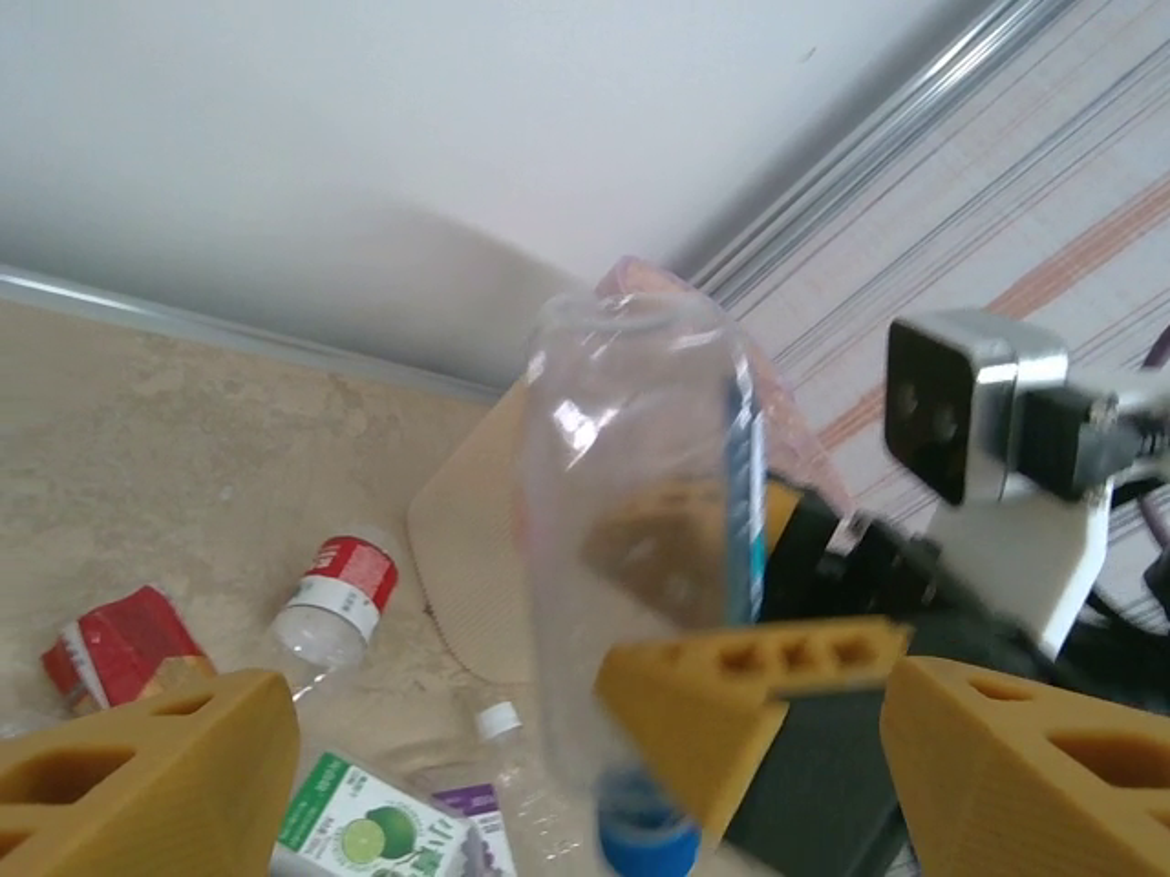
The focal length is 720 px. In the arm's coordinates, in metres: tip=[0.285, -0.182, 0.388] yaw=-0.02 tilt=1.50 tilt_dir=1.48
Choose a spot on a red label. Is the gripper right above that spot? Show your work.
Red label: at (348, 558)
Spot straight below the gripper: below the picture
Offset right in the picture ≈ 0.054 m
Offset up in the picture ≈ 0.310 m
Picture right, in the arm's axes = (cos(yaw), sin(yaw)) = (cos(-0.02), sin(-0.02)) = (1.000, -0.020)
Picture up, in the arm's axes = (-sin(yaw), cos(yaw)) = (0.020, 1.000)
Move = offset right · picture right + offset up · picture up = 0.054 · (1.000, -0.020) + 0.310 · (0.020, 1.000) = (0.060, 0.309) m
Goal = tip + move = (0.285, -0.182) + (0.060, 0.309) = (0.345, 0.127) m
Length of the move = √(0.060² + 0.309²) = 0.315 m
Lined up (within 0.02 m)? 0.315 ≥ 0.02, so no
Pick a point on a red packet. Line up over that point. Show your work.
Red packet: at (128, 649)
Spot straight below the gripper: below the picture
Offset right in the picture ≈ -0.031 m
Offset up in the picture ≈ 0.184 m
Picture right, in the arm's axes = (cos(yaw), sin(yaw)) = (cos(-0.02), sin(-0.02)) = (1.000, -0.020)
Picture up, in the arm's axes = (-sin(yaw), cos(yaw)) = (0.020, 1.000)
Move = offset right · picture right + offset up · picture up = -0.031 · (1.000, -0.020) + 0.184 · (0.020, 1.000) = (-0.027, 0.185) m
Goal = tip + move = (0.285, -0.182) + (-0.027, 0.185) = (0.258, 0.003) m
Length of the move = √((-0.027)² + 0.185²) = 0.187 m
Lined up before moving (within 0.02 m)? 0.187 ≥ 0.02, so no
